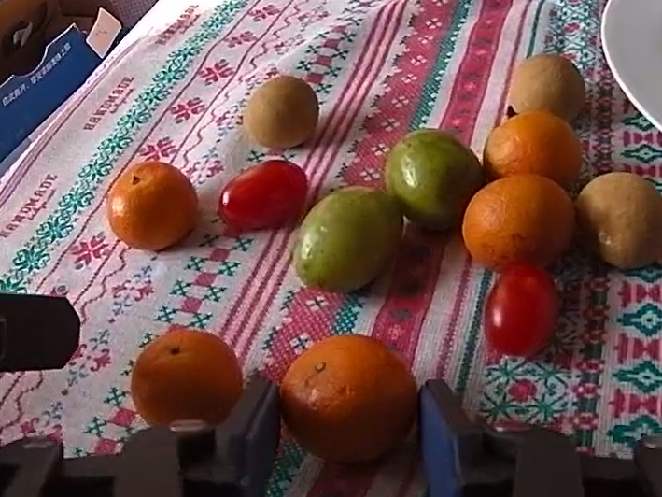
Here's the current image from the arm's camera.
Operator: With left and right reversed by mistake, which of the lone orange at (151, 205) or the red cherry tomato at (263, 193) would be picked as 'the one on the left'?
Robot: the red cherry tomato
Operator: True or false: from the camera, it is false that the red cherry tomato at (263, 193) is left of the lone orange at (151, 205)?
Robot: true
